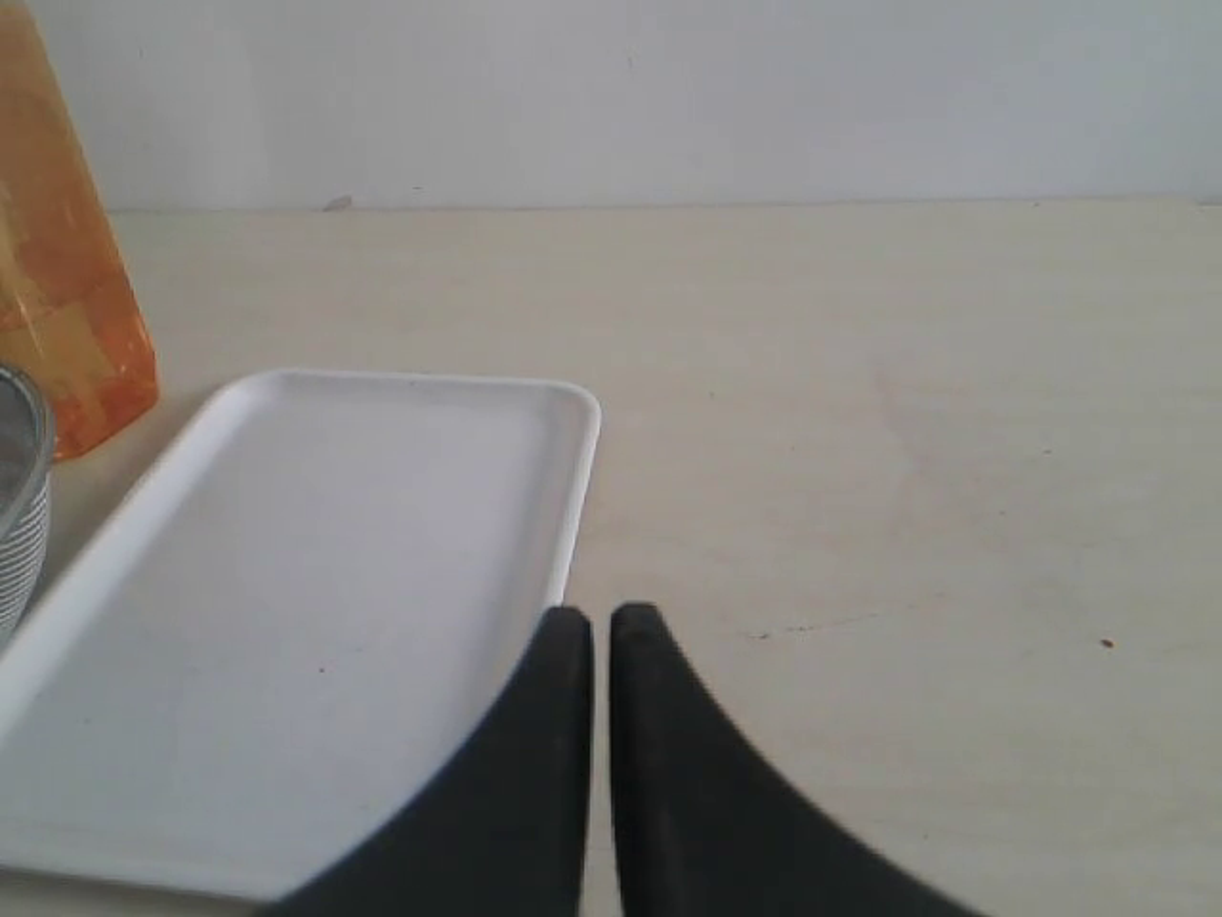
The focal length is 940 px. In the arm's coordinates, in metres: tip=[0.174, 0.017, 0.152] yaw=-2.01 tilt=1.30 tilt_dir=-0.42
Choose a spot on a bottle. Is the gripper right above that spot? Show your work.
Bottle: pixel (73, 333)
Where the gripper would land: below the image
Error right in the image ≈ -0.254 m
Error up in the image ≈ 0.304 m
Image right, in the arm's axes = (cos(yaw), sin(yaw)) = (cos(-2.01), sin(-2.01)) = (-0.425, -0.905)
Image up, in the arm's axes = (-sin(yaw), cos(yaw)) = (0.905, -0.425)
Move = error right × image right + error up × image up = -0.254 × (-0.425, -0.905) + 0.304 × (0.905, -0.425) = (0.383, 0.101) m
New position = tip + move = (0.174, 0.017) + (0.383, 0.101) = (0.557, 0.118) m
Distance to move = √(0.383² + 0.101²) = 0.396 m
Lined up (within 0.02 m)? 0.396 ≥ 0.02, so no
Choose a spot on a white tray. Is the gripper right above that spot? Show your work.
White tray: pixel (312, 597)
Where the gripper would land: below the image
Error right in the image ≈ -0.123 m
Error up in the image ≈ 0.185 m
Image right, in the arm's axes = (cos(yaw), sin(yaw)) = (cos(-2.01), sin(-2.01)) = (-0.425, -0.905)
Image up, in the arm's axes = (-sin(yaw), cos(yaw)) = (0.905, -0.425)
Move = error right × image right + error up × image up = -0.123 × (-0.425, -0.905) + 0.185 × (0.905, -0.425) = (0.220, 0.033) m
New position = tip + move = (0.174, 0.017) + (0.220, 0.033) = (0.394, 0.050) m
Distance to move = √(0.220² + 0.033²) = 0.222 m
Lined up (within 0.02 m)? 0.222 ≥ 0.02, so no
